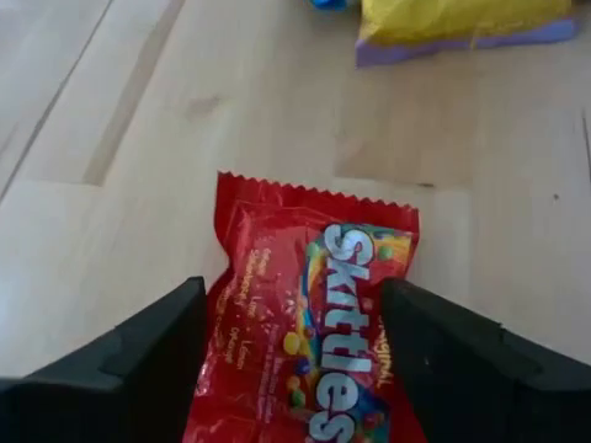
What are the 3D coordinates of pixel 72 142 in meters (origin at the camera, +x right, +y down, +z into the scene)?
(-0.096, -0.034, 0.163)

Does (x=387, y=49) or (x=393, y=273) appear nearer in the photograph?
(x=393, y=273)

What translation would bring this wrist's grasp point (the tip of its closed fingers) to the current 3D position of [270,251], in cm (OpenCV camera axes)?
(-0.7, -1.2, 0.3)

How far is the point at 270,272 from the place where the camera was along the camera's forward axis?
110 mm

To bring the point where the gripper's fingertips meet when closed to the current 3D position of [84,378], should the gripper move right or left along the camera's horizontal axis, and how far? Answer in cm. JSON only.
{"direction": "left", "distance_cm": 3.0}

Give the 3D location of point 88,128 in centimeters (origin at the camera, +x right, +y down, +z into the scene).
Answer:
(-9.0, -4.0, 16.5)

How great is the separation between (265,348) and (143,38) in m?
0.16

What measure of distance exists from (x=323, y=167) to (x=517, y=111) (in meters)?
0.07

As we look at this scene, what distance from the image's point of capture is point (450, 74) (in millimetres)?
156

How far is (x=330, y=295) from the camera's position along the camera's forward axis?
0.352 ft

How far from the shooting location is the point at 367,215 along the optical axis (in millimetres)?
117

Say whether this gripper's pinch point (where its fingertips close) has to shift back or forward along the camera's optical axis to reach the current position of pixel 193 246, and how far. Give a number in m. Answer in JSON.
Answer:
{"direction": "forward", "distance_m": 0.024}

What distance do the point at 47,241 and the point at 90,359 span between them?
0.336 ft

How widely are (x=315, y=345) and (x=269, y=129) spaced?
8.5 cm

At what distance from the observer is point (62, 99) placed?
0.18m

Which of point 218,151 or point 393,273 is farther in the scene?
point 218,151

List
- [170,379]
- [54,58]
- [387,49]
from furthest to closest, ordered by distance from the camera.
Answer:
[54,58]
[387,49]
[170,379]

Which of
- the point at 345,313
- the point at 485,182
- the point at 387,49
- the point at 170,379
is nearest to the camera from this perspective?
the point at 170,379

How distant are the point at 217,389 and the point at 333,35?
0.484 feet

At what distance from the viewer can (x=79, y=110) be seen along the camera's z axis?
171 millimetres

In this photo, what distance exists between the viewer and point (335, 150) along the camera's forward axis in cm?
14.5

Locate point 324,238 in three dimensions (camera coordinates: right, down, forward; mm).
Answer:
(8, 5, 113)

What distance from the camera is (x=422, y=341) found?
0.284 feet

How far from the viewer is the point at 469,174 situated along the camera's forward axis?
13.5 cm

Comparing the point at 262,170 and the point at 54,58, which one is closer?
the point at 262,170

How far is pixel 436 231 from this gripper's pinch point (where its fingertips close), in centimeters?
4.9

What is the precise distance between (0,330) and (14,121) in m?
0.10
